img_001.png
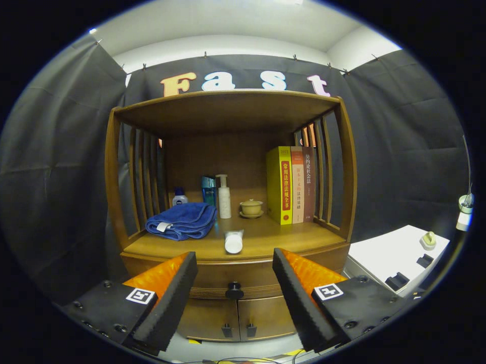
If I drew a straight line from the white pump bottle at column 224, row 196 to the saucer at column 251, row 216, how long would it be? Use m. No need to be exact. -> 0.14m
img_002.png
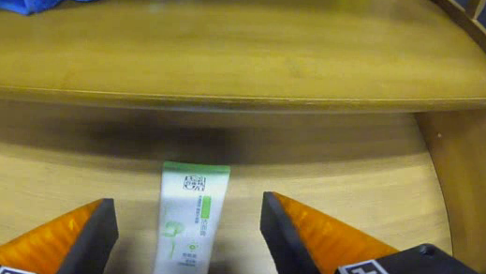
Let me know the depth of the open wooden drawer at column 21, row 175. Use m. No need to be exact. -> 0.24m
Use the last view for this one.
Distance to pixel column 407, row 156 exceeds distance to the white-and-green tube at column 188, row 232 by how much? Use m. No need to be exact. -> 0.07m
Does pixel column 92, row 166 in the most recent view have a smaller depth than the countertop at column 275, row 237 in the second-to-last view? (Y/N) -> Y
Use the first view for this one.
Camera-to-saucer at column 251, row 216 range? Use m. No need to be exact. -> 0.59m
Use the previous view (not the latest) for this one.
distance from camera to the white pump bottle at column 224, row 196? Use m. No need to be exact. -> 0.62m
